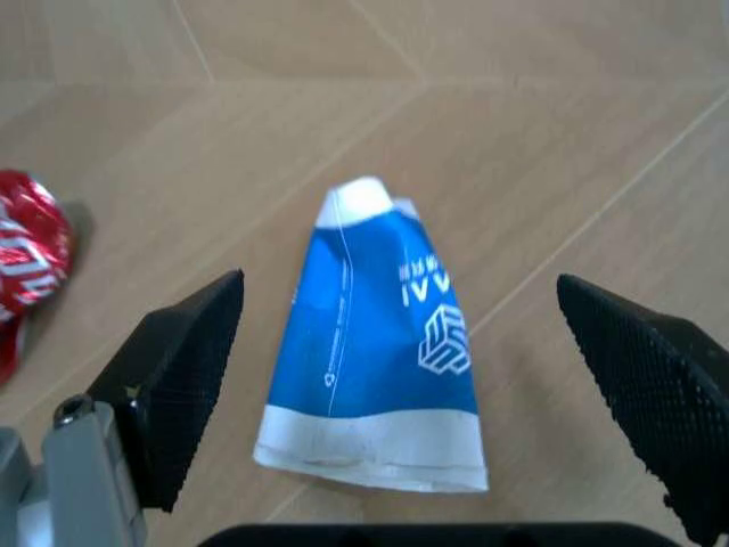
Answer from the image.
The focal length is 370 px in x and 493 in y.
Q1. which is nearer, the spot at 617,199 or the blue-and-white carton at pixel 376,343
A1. the blue-and-white carton at pixel 376,343

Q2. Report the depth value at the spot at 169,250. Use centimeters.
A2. about 26.8 centimeters

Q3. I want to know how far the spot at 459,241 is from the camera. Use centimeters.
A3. about 22.5 centimeters

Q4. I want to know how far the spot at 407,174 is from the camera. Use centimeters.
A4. about 24.9 centimeters

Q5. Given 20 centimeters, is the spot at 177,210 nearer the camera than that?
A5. no

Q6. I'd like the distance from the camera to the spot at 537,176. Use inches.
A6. about 9.1 inches

